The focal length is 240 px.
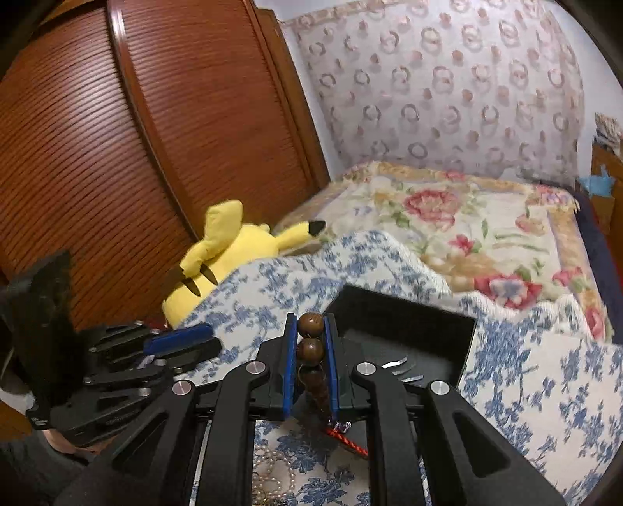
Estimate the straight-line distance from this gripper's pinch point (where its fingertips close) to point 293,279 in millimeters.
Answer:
219

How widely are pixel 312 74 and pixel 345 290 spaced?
2197 mm

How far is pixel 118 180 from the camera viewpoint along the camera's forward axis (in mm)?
566

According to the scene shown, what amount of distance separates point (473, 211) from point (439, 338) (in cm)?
83.9

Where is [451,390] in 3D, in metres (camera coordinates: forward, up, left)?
(0.062, -0.043, -0.047)

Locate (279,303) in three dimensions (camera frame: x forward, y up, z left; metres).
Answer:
(0.318, -0.054, 0.041)

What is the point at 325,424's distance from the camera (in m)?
0.175

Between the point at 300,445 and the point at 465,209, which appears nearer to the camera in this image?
the point at 300,445

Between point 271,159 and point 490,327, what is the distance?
3.544 feet

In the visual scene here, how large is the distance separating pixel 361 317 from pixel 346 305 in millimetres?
22

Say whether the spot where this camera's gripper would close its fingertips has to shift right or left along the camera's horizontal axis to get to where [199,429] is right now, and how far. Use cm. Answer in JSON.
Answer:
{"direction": "left", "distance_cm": 3.8}

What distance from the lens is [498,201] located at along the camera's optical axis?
0.771m

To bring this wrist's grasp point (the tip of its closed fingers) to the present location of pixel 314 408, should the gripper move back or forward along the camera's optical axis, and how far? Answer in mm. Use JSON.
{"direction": "forward", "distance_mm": 62}

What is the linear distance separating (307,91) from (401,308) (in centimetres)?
220.7

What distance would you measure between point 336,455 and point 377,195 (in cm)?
105.2

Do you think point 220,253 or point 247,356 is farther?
point 220,253

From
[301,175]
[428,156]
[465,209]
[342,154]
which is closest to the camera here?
[465,209]

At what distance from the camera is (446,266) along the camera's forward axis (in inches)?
23.83

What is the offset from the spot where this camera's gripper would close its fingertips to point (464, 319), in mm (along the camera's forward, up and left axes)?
(27, -8, -120)

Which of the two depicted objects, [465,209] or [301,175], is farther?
[301,175]

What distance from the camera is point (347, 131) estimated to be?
74.47 inches

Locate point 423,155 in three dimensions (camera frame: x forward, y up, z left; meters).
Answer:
(1.654, 0.868, -0.920)

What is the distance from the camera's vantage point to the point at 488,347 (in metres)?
0.173

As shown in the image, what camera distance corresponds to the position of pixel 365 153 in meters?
1.945

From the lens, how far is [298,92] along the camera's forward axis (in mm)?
1652

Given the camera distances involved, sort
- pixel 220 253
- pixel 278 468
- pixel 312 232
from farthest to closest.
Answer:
pixel 312 232
pixel 220 253
pixel 278 468

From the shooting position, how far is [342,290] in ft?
0.733
